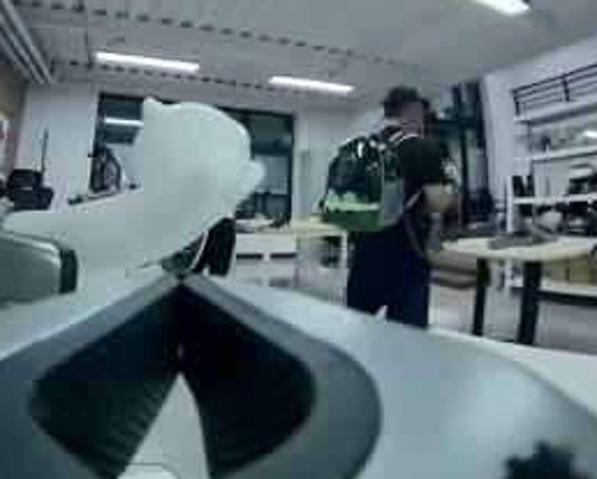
From the viewpoint of this photo, the spot at (204, 56) is 3.77 m away.
Between the spot at (72, 72) and the spot at (424, 86), the one that lies farther from the camera is the spot at (424, 86).
The difference in camera distance, the spot at (498, 204) minus the spot at (31, 105), is 4.42 m.
Comparing the spot at (70, 121) with the spot at (450, 126), the nearer to the camera is the spot at (70, 121).
The spot at (70, 121) and the spot at (204, 56) are 2.05 m apart.
